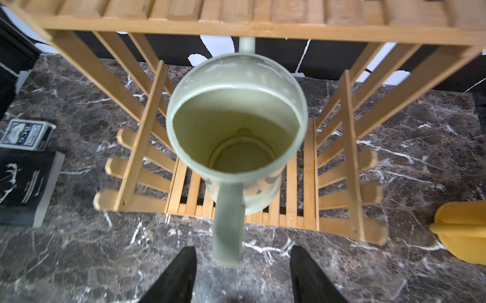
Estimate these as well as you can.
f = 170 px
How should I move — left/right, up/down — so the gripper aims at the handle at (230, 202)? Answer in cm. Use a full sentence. In its own frame, the gripper should go toward the handle at (230, 202) by 0.8 cm left and 0.6 cm up.
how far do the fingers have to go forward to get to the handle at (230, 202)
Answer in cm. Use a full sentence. Depth-wise, along the approach, the handle at (230, 202) lies in front of the fingers by 3.1 cm.
